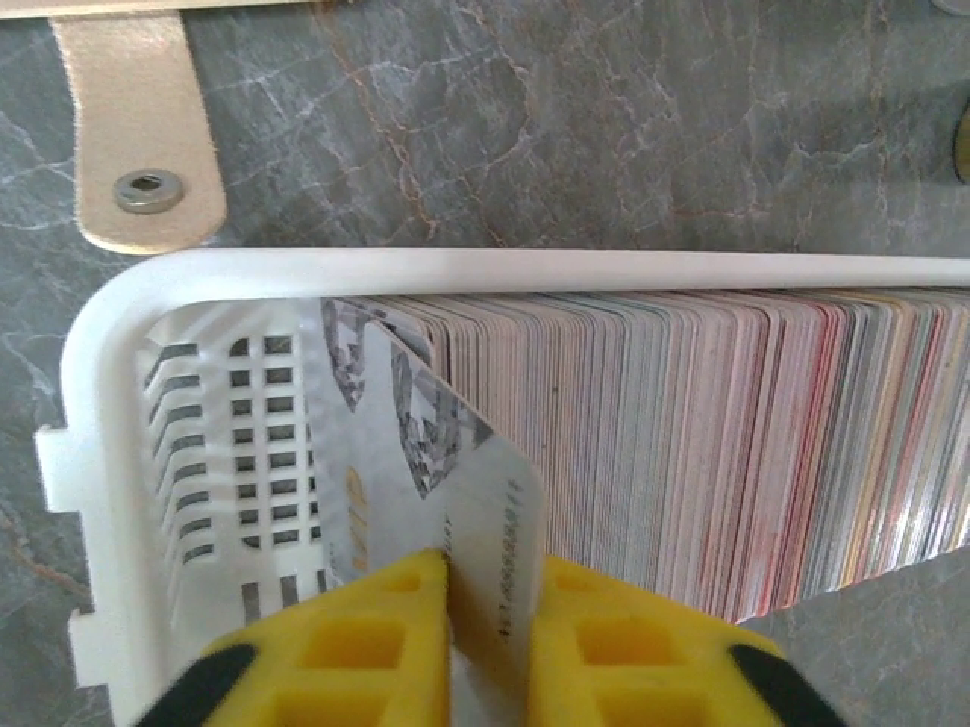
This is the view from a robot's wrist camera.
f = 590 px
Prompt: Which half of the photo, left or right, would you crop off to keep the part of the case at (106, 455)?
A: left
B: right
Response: B

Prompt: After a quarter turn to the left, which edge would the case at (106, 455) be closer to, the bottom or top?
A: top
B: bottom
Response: B

